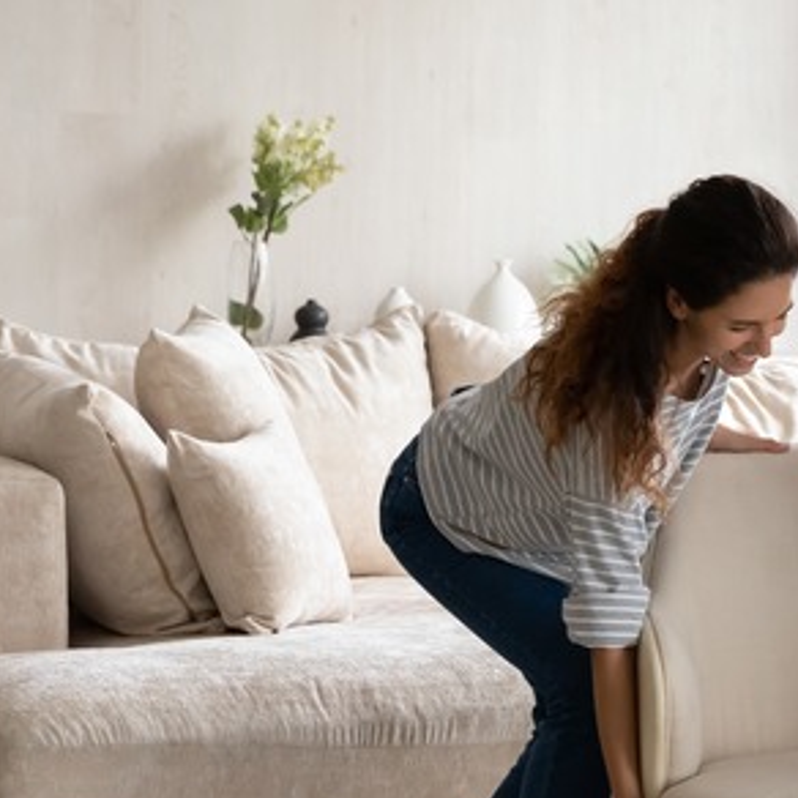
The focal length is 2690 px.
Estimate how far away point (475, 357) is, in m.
4.934
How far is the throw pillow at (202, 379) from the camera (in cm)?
432.4
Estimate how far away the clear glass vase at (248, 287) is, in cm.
621.9
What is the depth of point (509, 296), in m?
6.352
